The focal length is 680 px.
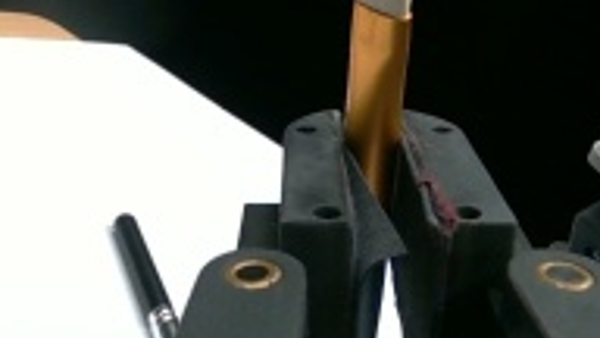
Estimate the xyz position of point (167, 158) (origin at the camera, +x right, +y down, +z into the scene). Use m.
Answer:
(-0.090, -0.008, 0.459)

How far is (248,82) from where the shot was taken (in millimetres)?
1140

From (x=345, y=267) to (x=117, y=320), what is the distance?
233 mm

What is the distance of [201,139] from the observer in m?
0.519

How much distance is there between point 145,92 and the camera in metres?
0.547

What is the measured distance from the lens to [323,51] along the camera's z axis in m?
1.070

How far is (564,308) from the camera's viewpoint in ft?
0.217

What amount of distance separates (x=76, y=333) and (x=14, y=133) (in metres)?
0.163

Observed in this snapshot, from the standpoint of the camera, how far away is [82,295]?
0.296m

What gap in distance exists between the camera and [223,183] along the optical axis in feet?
1.523

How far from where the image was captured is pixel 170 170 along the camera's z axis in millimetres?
443

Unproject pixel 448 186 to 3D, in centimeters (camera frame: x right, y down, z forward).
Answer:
(1.9, 0.2, 8.9)

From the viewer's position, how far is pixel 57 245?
1.045ft

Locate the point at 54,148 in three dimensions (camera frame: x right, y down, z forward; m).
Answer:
(-0.144, -0.012, 0.399)

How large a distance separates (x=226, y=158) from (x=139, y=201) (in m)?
0.127

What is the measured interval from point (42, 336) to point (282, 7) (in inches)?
35.33

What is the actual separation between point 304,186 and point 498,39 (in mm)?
924
